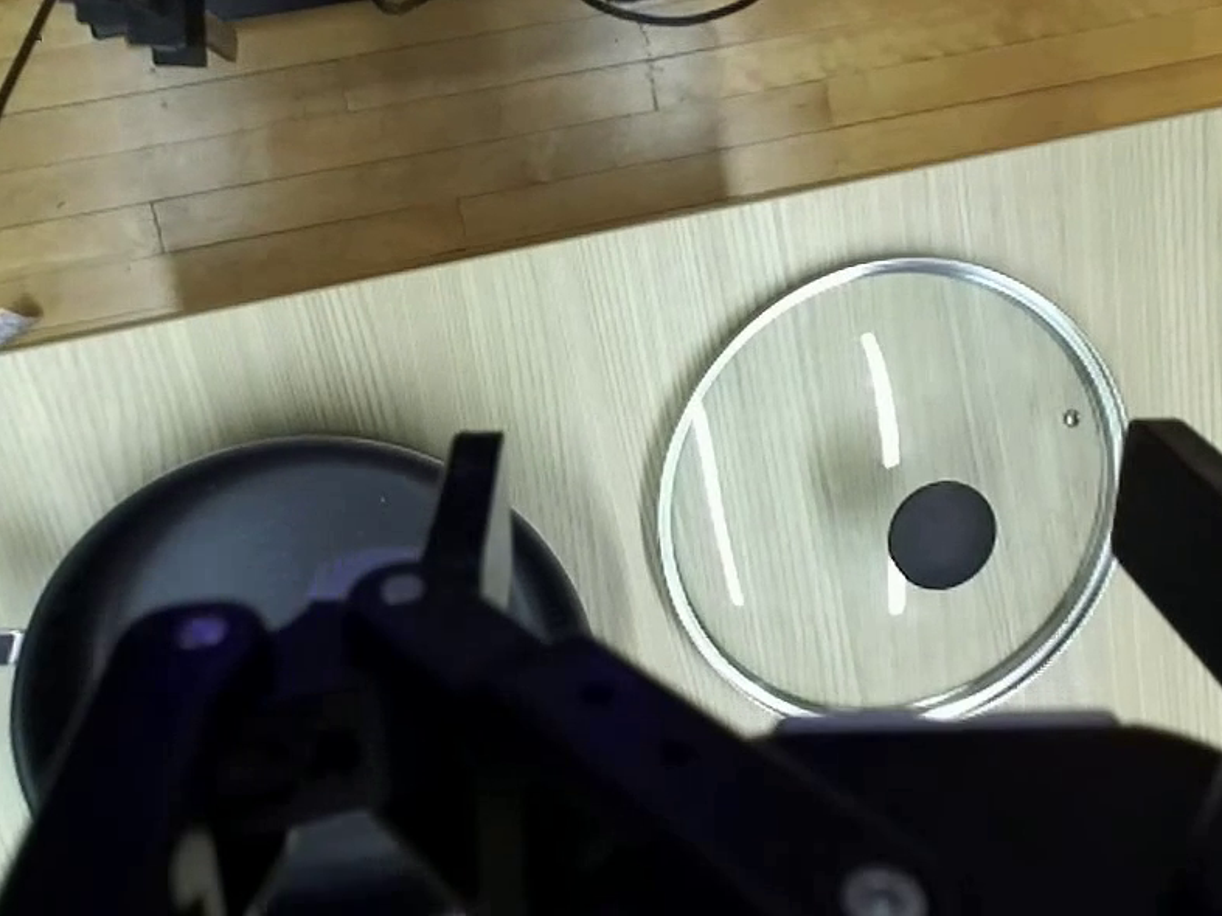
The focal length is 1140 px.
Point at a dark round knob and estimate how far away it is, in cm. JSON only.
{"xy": [944, 522], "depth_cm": 57.6}
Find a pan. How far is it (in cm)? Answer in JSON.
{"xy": [255, 530], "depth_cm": 58.8}
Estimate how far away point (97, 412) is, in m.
0.561
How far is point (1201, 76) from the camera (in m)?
1.357
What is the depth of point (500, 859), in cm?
10.0
